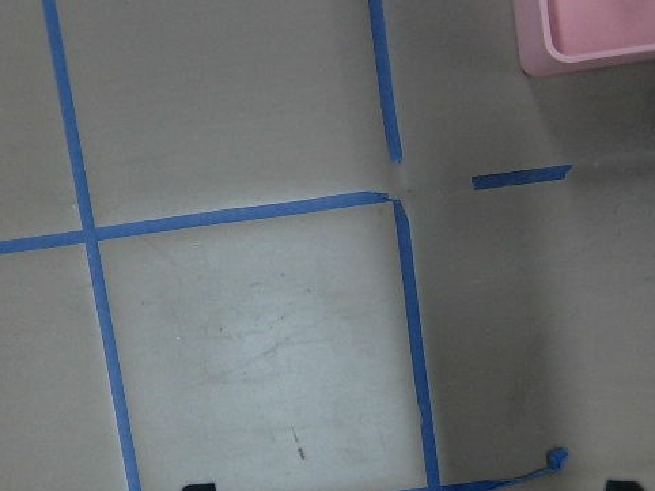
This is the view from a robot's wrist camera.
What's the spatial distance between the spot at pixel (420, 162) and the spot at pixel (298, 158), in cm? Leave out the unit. 9.2
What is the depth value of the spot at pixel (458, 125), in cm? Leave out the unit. 46.8
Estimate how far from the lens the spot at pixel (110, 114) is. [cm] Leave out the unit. 49.0
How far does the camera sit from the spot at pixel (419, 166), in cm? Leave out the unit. 47.3
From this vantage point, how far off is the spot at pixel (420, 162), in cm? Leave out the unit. 47.3
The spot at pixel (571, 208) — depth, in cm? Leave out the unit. 46.6
